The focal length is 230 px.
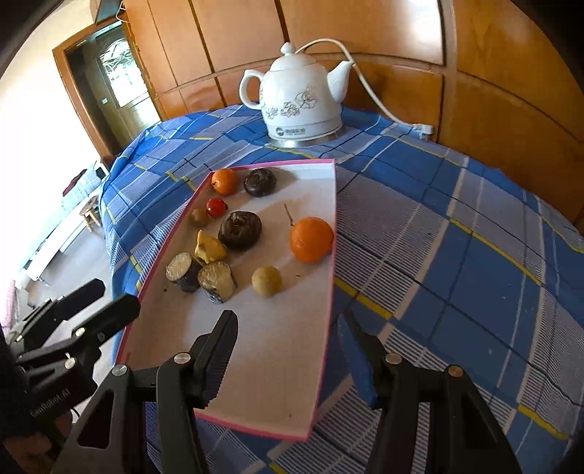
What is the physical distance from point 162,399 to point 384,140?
0.441 m

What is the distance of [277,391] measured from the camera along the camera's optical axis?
5.90 inches

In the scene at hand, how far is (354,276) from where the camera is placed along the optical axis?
202 millimetres

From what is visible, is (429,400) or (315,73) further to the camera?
(315,73)

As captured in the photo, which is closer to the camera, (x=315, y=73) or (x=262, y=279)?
(x=262, y=279)

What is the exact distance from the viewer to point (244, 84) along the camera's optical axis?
0.352 metres

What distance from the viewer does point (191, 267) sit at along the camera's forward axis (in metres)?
0.205

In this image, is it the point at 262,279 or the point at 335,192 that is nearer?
the point at 262,279

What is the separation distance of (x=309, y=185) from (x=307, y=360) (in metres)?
0.215

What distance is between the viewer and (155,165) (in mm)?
509

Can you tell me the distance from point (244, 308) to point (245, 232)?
3.07 inches

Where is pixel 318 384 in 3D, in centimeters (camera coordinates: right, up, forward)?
(2.0, -8.2, 12.4)

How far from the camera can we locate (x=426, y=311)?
16.8 cm

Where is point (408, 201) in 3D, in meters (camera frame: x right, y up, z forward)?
(0.153, 0.066, 0.247)

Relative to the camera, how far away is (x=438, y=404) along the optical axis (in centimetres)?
5.3

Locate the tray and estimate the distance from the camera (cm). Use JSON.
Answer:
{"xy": [314, 204], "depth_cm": 26.3}

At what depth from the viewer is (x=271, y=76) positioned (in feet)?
0.971

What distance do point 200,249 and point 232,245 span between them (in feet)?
0.131
